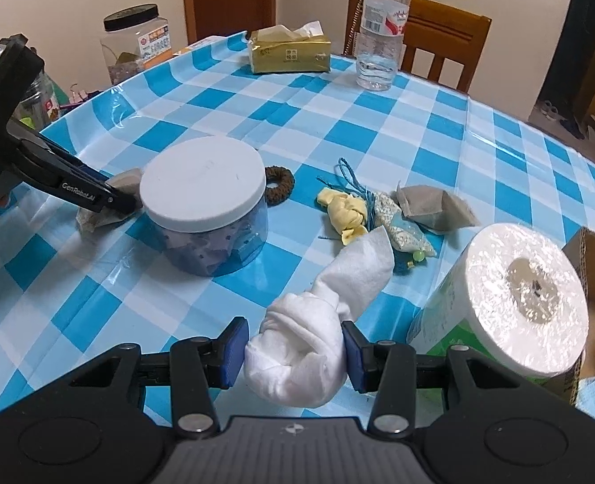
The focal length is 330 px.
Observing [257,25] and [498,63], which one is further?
[257,25]

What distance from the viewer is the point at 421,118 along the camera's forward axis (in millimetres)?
453

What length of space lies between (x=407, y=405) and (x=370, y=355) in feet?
0.129

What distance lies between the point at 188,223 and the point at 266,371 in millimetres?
130

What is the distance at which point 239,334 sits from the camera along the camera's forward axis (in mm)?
119

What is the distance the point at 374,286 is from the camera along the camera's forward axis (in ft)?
0.470

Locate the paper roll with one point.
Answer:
(523, 305)

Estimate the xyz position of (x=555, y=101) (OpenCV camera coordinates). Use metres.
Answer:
(2.830, -1.564, 2.561)

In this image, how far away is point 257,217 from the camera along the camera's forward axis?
0.257 meters

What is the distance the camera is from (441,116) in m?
0.461

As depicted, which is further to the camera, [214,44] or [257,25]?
[257,25]

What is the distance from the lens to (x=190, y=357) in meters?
0.084

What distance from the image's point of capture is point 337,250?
0.293 m

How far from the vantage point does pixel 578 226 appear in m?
0.335

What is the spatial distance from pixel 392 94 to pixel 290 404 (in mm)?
514

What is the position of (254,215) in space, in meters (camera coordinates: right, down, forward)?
(-0.033, -0.021, 0.252)

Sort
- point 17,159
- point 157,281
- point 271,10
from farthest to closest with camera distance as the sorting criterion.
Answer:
point 271,10 > point 157,281 > point 17,159

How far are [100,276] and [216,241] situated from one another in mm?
127

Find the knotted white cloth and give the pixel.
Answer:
(305, 345)
